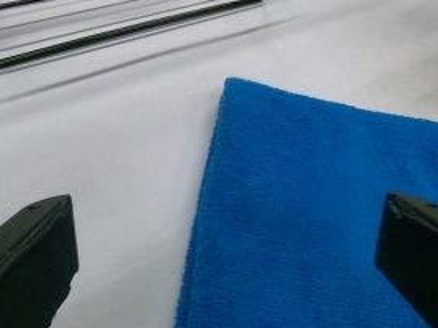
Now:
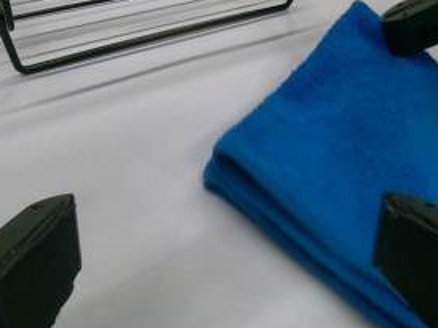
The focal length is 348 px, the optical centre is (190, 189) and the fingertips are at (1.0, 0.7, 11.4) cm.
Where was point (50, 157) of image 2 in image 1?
[17, 157]
